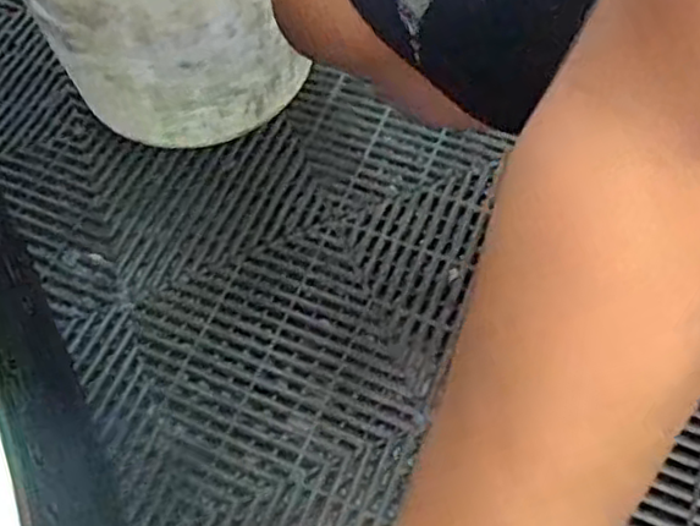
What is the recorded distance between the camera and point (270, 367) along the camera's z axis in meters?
0.701

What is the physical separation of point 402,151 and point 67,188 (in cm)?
33.1

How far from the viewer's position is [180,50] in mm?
664

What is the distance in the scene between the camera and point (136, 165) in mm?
807

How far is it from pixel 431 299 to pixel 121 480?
29.2cm

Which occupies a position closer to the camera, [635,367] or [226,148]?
[635,367]

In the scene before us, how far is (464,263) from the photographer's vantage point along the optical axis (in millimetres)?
735

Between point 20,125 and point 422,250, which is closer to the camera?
point 422,250

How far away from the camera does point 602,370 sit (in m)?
0.266

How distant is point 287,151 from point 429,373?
26.3 centimetres

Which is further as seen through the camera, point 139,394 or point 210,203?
point 210,203

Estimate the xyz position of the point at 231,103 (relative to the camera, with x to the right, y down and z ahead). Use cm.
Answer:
(-11.2, -15.1, 75.6)

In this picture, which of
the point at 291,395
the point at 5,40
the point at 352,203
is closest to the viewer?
the point at 291,395

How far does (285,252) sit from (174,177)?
144 mm

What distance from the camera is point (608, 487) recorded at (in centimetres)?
28.1

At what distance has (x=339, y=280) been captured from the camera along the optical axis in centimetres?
73.6

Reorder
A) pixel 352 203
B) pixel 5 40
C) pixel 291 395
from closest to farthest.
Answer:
pixel 291 395
pixel 352 203
pixel 5 40

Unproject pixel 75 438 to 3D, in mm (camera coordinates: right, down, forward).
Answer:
(-218, 137, 668)

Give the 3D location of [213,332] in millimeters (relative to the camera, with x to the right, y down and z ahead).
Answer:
(-119, 58, 720)

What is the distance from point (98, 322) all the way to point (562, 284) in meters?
0.549

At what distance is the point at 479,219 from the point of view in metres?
0.759

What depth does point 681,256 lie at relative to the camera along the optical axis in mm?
262

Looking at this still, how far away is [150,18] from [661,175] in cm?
48.0
